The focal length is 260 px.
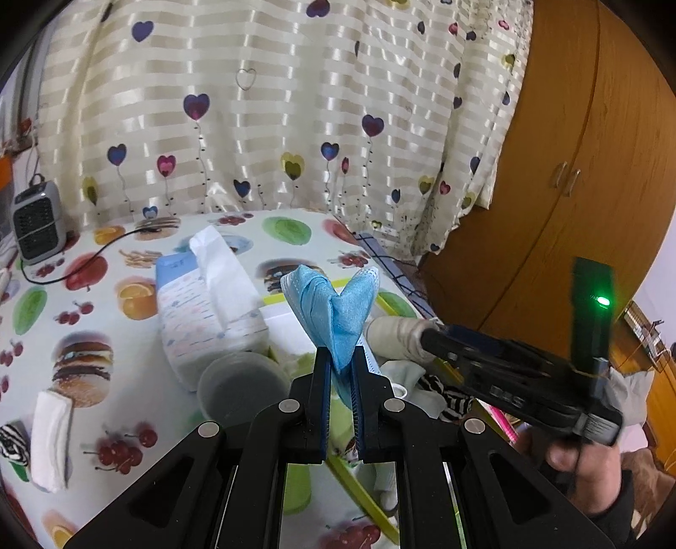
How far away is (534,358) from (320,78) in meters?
0.622

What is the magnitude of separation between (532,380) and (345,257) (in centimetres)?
34.8

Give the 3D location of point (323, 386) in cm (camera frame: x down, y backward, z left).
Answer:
(3.6, -8.9, 0.5)

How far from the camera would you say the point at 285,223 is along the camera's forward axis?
1.557 feet

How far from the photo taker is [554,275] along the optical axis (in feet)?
2.071

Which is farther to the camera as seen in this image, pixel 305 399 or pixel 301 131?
pixel 301 131

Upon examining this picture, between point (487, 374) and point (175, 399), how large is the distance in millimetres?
247

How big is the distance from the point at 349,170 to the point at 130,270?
59.3 cm

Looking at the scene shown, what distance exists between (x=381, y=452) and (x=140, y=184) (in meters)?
0.606

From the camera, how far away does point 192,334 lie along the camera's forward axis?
17.6 centimetres

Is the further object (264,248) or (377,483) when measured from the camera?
(264,248)

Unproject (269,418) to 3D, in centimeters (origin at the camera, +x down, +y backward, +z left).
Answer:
(4.0, -7.0, 2.0)

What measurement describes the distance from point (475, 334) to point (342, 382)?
162 millimetres

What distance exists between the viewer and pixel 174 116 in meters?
0.380

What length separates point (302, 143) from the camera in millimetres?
554

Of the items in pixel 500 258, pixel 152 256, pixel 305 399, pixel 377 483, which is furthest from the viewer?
pixel 500 258

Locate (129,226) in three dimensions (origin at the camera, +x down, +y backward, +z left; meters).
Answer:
(-0.113, -0.360, 0.387)

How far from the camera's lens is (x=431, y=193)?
85.9cm

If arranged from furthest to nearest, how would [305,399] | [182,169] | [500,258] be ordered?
[500,258]
[182,169]
[305,399]

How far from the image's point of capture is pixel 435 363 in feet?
0.859

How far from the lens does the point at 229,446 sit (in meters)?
0.061

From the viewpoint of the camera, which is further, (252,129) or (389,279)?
(252,129)

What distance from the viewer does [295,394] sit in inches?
3.41
